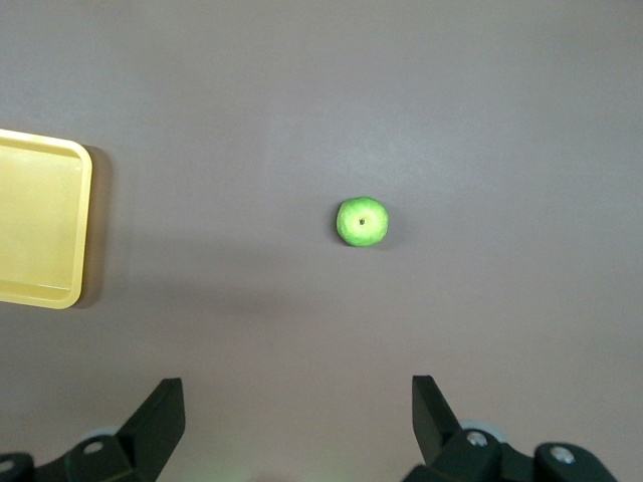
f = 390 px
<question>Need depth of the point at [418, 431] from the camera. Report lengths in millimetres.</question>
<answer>The point at [418, 431] sits about 137 millimetres away.</answer>
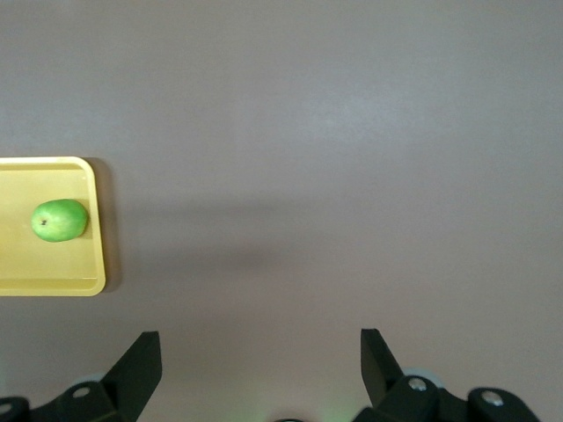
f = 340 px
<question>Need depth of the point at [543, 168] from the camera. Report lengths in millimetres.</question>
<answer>The point at [543, 168] sits about 584 millimetres away.</answer>
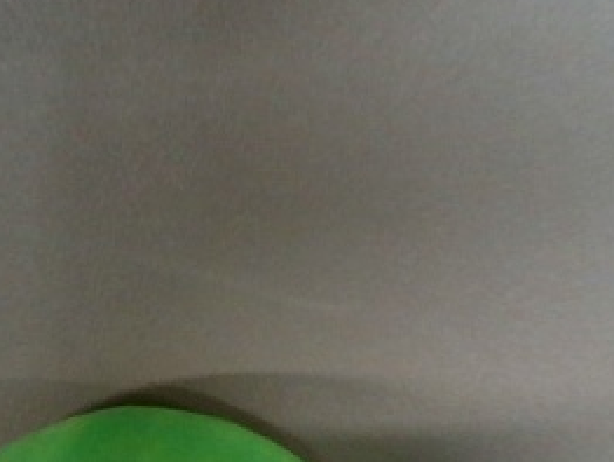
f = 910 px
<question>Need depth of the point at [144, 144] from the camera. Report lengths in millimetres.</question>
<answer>The point at [144, 144] sits about 130 millimetres away.</answer>
